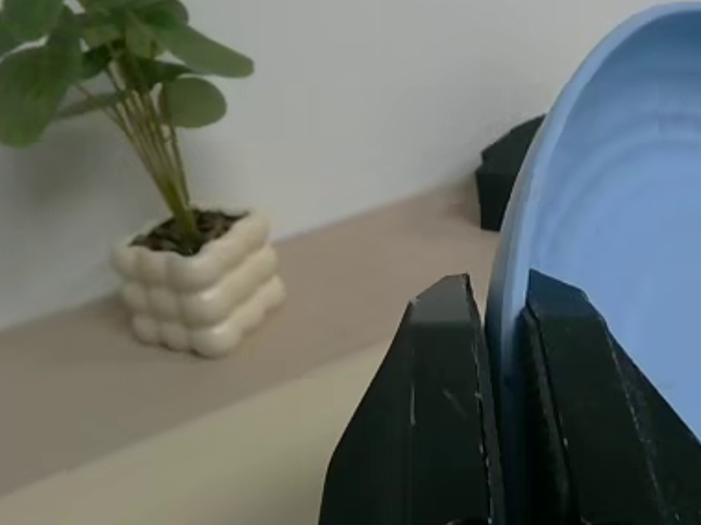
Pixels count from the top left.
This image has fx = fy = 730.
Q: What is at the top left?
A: green leaves of a potted plant
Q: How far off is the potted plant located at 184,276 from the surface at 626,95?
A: 40 centimeters
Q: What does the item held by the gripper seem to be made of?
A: It seems to be made of plastic.
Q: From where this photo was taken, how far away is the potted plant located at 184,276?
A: 51 centimeters
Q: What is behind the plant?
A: a plain, pale wall
